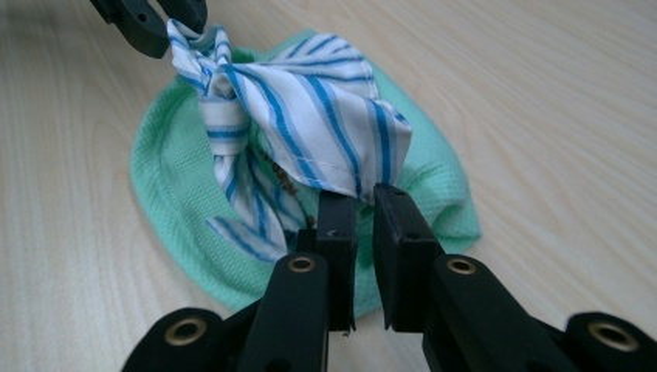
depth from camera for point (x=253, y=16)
26.2 cm
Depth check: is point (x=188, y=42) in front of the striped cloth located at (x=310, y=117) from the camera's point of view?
nope
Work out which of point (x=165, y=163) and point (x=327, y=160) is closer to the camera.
point (x=327, y=160)
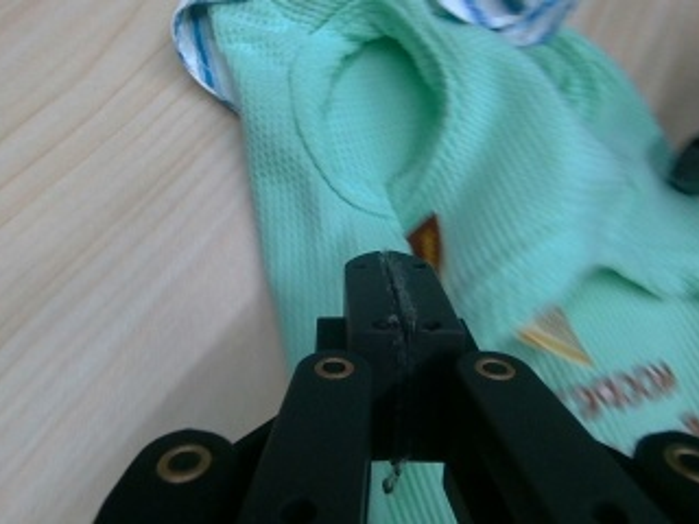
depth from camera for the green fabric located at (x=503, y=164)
13.6 cm
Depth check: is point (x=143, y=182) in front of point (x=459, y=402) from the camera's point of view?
nope
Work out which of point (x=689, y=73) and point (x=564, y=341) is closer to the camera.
point (x=564, y=341)
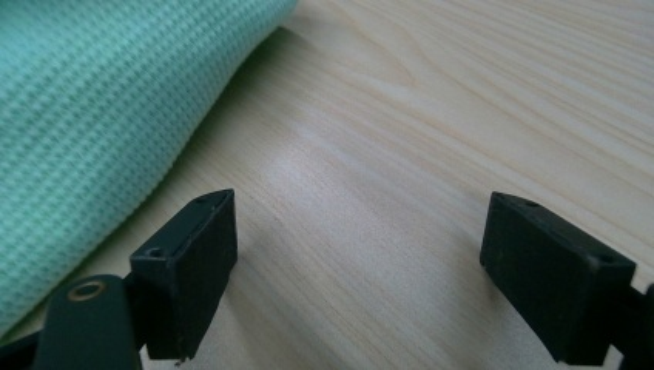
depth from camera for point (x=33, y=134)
9.5 cm
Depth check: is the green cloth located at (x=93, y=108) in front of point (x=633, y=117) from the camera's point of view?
yep
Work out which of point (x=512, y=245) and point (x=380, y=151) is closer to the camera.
point (x=512, y=245)
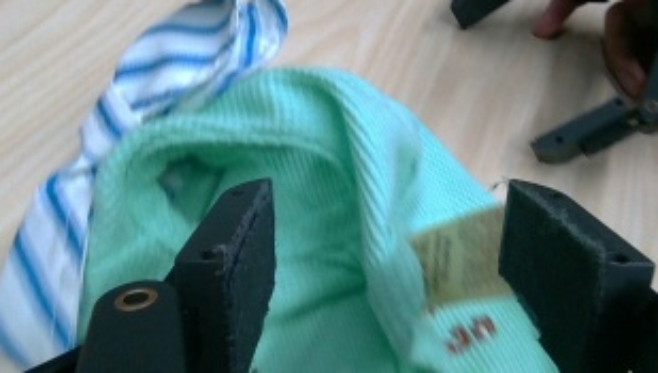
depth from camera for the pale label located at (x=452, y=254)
13.6 cm
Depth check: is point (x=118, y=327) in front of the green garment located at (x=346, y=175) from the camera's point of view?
yep
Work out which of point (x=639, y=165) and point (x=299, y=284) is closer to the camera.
point (x=299, y=284)
